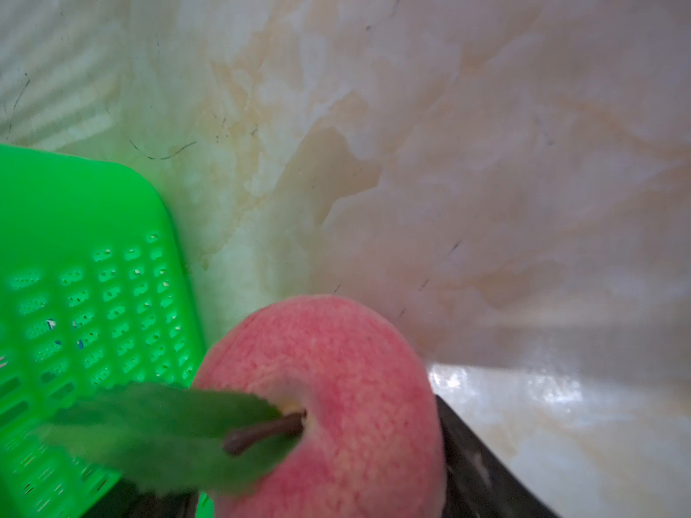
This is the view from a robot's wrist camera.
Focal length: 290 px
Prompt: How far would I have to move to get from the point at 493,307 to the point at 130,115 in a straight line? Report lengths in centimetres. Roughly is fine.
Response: Roughly 18 cm in a straight line.

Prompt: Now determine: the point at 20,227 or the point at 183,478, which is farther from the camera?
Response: The point at 20,227 is deeper.

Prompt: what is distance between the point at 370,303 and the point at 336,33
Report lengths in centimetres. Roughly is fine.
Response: It's about 9 cm.

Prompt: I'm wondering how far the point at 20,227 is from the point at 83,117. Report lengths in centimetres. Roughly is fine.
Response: Roughly 11 cm.

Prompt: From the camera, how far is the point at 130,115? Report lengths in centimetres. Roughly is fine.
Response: The point at 130,115 sits about 13 cm away.

